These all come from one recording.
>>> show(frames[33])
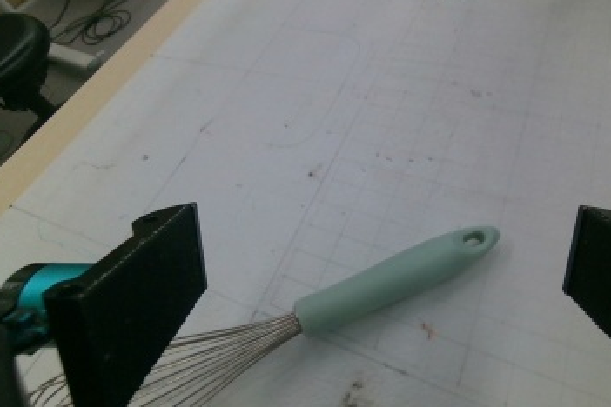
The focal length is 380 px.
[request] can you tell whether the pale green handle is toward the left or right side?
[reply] right
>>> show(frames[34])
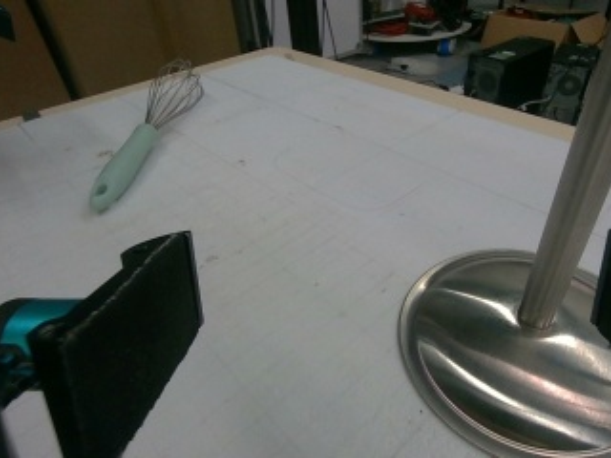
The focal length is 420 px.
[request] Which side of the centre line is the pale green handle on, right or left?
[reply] left
